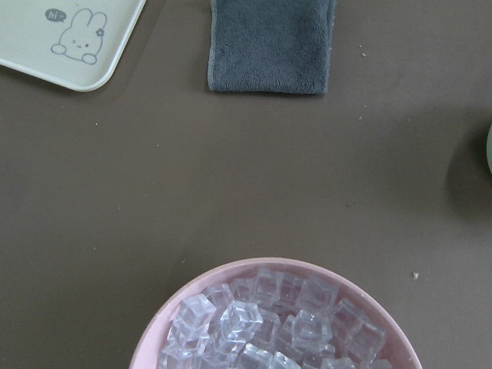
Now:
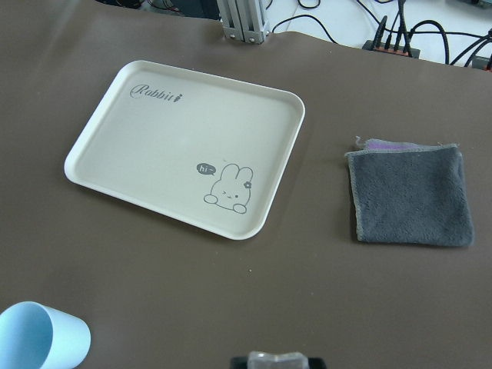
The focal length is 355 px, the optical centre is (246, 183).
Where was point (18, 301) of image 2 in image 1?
out of view
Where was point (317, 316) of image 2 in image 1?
[161, 168]
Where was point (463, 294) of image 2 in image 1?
[310, 143]
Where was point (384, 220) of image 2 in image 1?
[238, 66]
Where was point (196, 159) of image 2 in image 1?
[45, 5]
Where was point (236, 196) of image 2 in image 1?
[86, 45]
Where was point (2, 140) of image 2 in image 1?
out of view
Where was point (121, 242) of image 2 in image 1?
out of view
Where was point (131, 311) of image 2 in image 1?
out of view
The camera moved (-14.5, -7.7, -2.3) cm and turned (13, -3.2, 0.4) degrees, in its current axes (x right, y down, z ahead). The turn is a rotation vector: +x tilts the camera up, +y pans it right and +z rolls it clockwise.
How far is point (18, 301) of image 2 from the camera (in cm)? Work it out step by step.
Match in image 1: out of view, so can't triangulate
Depth ≈ 45.2 cm
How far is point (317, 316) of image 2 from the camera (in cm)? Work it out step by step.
Match in image 1: (161, 168)
Lens distortion: small
With the camera's turn undone = (161, 168) rotated by (-13, 3.2, -0.4) degrees = (181, 250)
Parallax in x = 181 − 317 = -136 px
Pixels from centre = 181 − 246 = -65 px
Depth = (focal length × move right − pixels from centre × move ahead) ÷ parallax = (355 × (-14.5) − (-65) × (-2.3)) ÷ (-136) = (-5147.5 − 149.5) ÷ (-136) = -5297 ÷ (-136) = 38.9 cm
